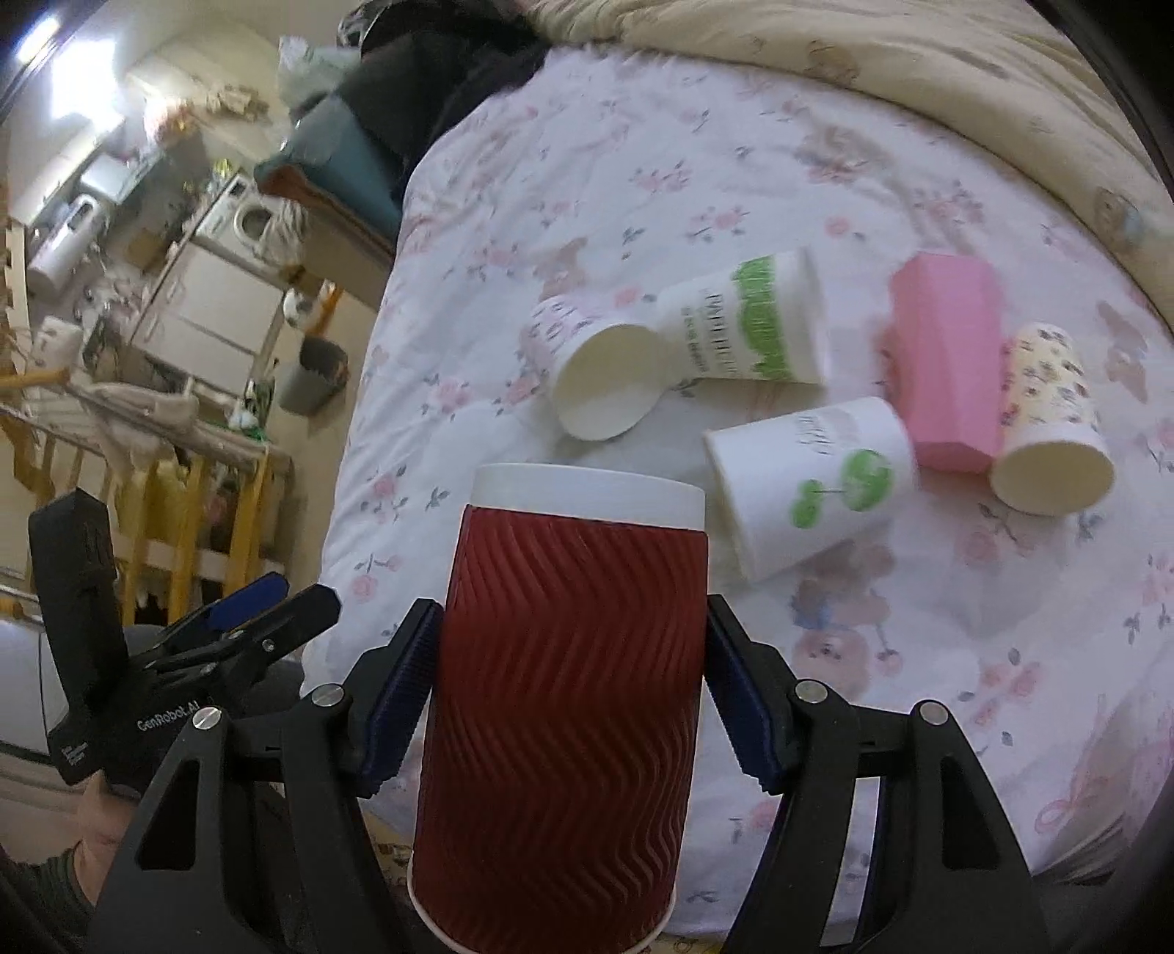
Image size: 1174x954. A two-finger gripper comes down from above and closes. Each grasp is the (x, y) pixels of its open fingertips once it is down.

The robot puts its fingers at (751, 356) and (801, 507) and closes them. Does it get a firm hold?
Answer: No

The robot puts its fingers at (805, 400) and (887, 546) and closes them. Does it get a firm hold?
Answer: Yes

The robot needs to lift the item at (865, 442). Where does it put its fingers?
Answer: [[792, 404], [845, 572]]

